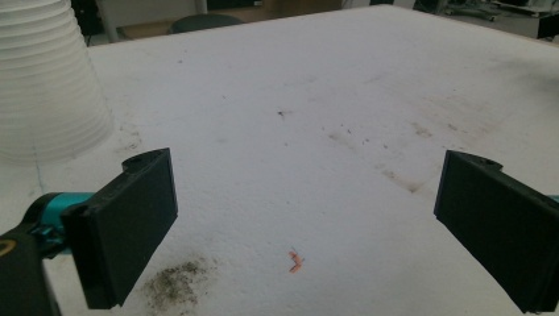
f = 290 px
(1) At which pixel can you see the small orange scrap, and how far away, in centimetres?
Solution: x=297, y=261, 13.9 cm
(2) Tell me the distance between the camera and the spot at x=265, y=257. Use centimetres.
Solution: Estimated at 14.0 cm.
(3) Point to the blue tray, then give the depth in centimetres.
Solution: I can't answer that: there isn't a blue tray in the photo.
